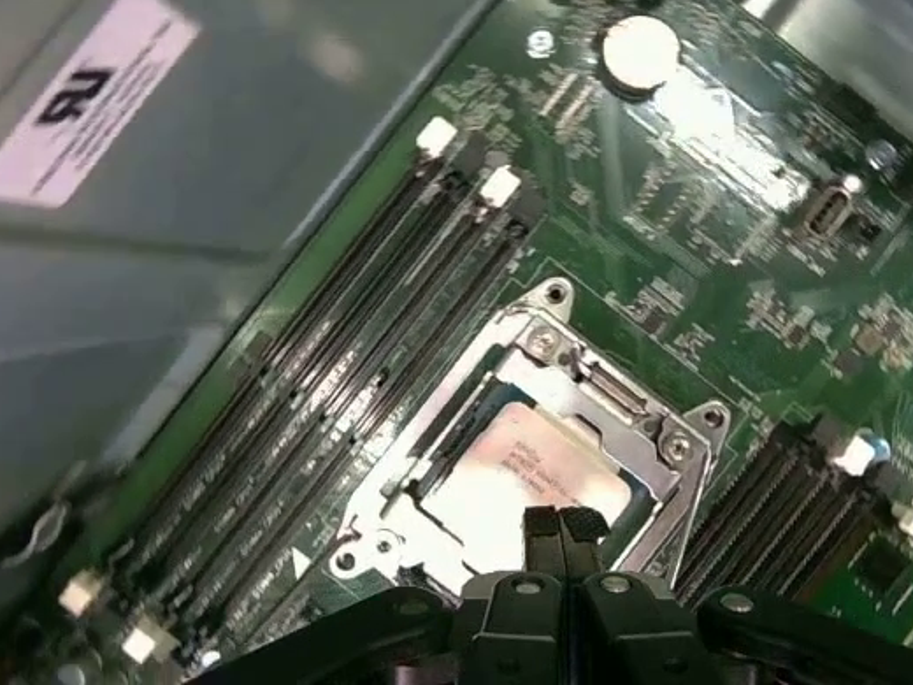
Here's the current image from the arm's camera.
- Would the cpu located at column 506, row 476 have a smaller row number than the round coin battery located at column 639, row 51 in an image array where row 0 is the top?
= no
- Left or right: which direction should I push the green motherboard located at column 750, row 194 to widen its gap from the photo's centre line?
= right
